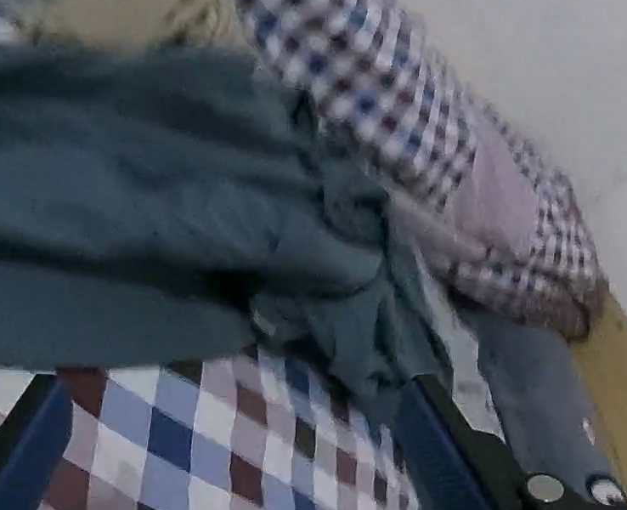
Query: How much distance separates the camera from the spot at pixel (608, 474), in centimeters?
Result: ~83.1 cm
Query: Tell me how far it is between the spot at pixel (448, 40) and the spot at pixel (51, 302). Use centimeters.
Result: ~122.1 cm
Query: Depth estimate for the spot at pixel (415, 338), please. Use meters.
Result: ~0.548 m
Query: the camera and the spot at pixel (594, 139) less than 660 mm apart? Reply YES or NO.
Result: NO
